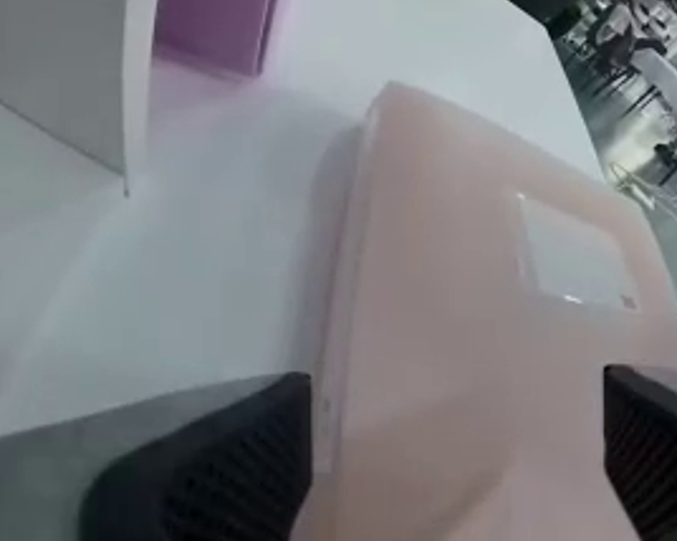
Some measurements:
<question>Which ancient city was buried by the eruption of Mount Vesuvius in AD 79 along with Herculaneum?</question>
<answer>Pompeii was buried along with Herculaneum.</answer>
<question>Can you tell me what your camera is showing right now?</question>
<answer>A flat, pale pink case with a small label window lies on a white table between my gripper's fingers, with a purple object and a white panel near the top left and a room with furniture in the background.</answer>
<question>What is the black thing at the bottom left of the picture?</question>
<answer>It is one of your gripper's fingers, with a ridged black pad.</answer>
<question>Work out whether the point at (476, 388) or the spot at pixel (193, 82) is the more distant one. Reply in plain English.</question>
<answer>Of the point at (476, 388) and the spot at pixel (193, 82), the more remote from the camera is the spot at pixel (193, 82).</answer>
<question>Guess how far the spot at pixel (304, 228) is from the lens. Reply in plain English.</question>
<answer>The estimated depth of the spot at pixel (304, 228) from the camera is 183 mm.</answer>
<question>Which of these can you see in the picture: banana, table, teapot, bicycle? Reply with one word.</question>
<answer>Table</answer>
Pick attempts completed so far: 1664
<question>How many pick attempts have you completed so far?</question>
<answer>I have completed 1664 pick attempts so far.</answer>
<question>what is distance between the spot at pixel (304, 228) and the point at (476, 388)
Reply in plain English.</question>
<answer>A string stretched from the spot at pixel (304, 228) to the point at (476, 388) would measure 106 mm.</answer>
